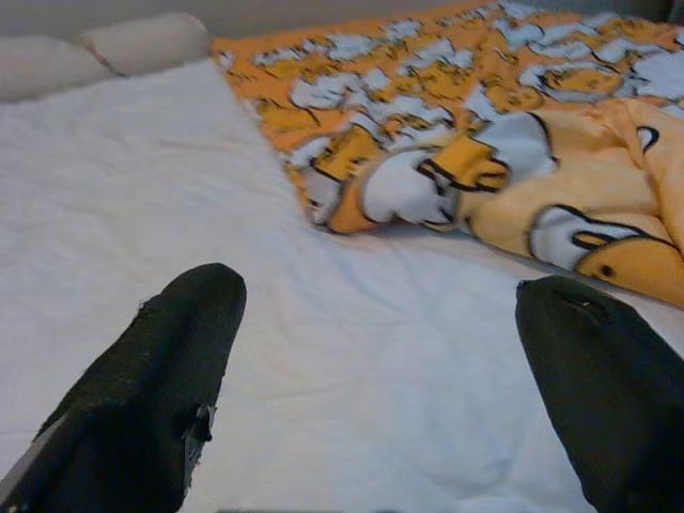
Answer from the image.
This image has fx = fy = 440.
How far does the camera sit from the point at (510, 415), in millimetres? 304 mm.
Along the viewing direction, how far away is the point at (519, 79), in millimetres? 724 mm.
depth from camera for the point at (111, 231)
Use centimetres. 51.1 cm.
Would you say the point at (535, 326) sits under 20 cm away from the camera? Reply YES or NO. YES.
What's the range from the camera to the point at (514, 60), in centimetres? 80.1 cm.
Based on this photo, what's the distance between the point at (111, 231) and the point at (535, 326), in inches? 20.7 in.
